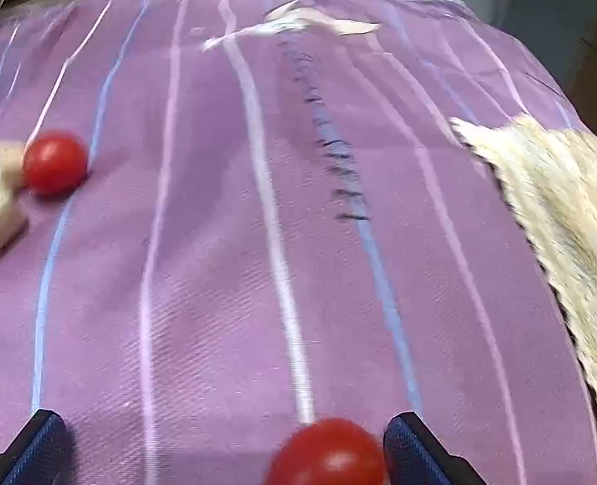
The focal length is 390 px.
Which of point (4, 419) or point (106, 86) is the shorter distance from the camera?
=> point (4, 419)
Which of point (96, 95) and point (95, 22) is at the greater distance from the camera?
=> point (95, 22)
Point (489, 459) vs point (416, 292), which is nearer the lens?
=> point (489, 459)
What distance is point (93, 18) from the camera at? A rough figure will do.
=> around 31 cm
